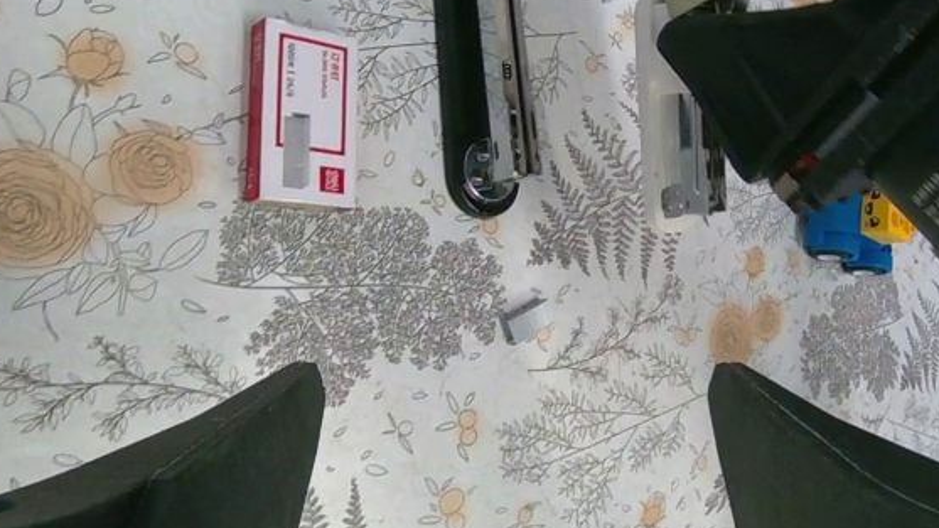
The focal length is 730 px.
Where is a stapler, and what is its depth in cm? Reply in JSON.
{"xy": [489, 152], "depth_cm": 32.0}
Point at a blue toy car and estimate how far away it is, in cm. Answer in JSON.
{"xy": [838, 243], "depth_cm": 48.6}
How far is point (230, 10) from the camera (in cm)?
27.1
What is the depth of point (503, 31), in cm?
31.7
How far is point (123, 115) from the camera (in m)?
0.248
